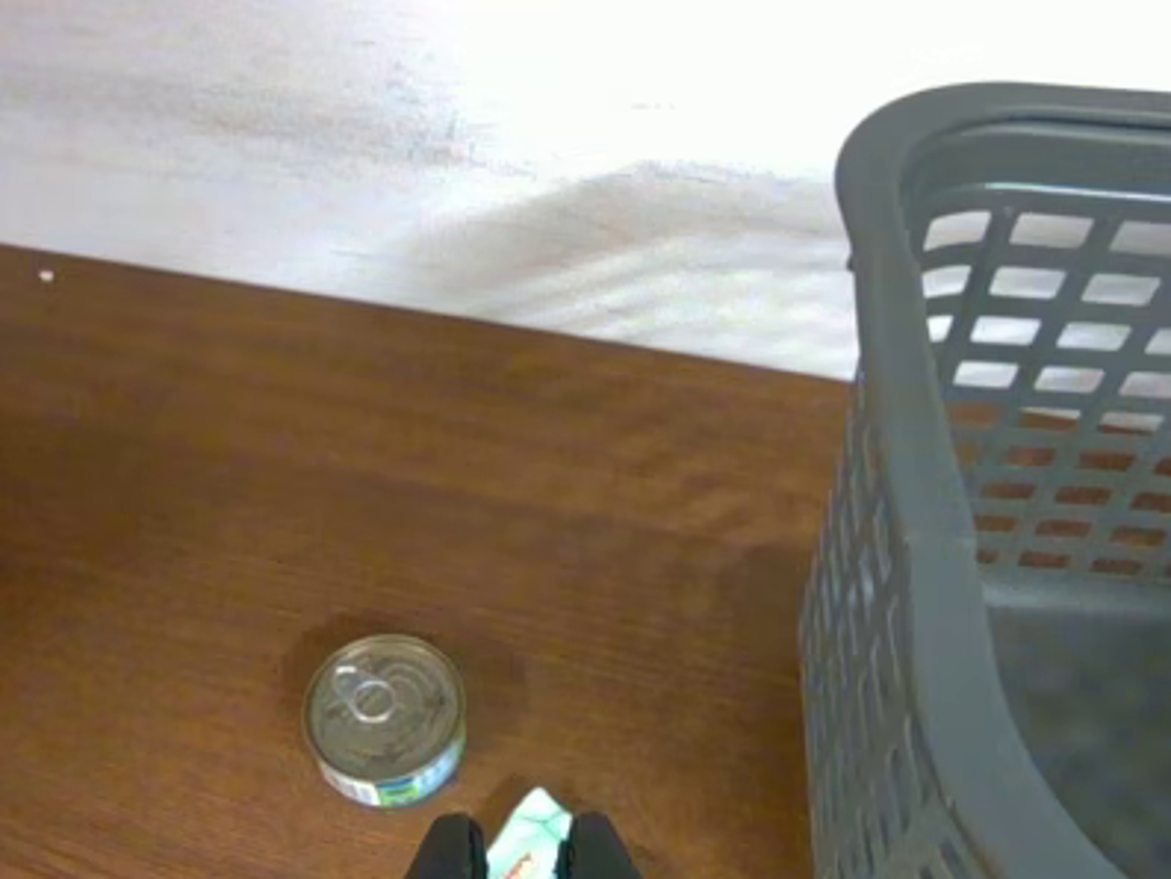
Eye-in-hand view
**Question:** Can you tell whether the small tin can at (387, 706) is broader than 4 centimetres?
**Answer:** yes

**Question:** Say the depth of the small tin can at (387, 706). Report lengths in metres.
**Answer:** 0.449 metres

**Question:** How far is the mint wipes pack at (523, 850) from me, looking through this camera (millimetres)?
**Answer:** 420 millimetres

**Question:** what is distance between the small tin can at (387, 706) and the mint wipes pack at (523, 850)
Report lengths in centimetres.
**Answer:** 9.2 centimetres

